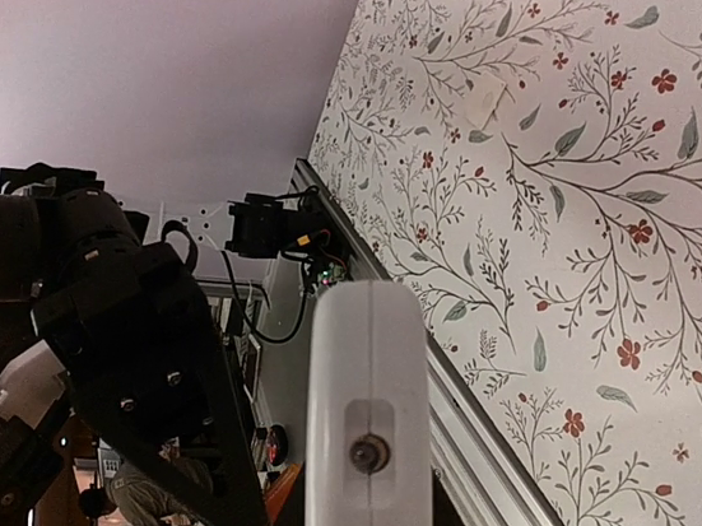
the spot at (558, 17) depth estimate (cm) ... 27.7
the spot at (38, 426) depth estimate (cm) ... 14.2
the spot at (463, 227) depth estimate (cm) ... 37.6
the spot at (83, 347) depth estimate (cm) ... 14.4
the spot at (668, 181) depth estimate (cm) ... 20.4
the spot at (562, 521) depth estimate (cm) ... 24.2
